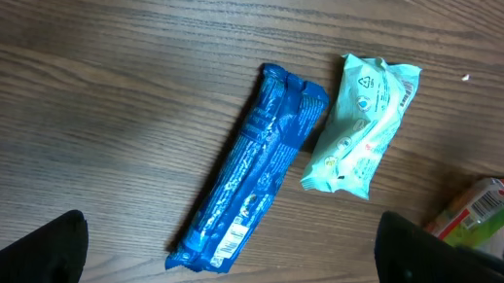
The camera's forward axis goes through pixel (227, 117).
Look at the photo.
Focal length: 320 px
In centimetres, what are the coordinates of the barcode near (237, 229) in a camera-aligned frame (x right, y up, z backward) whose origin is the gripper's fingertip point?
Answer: (1.0, -6.2, -17.4)
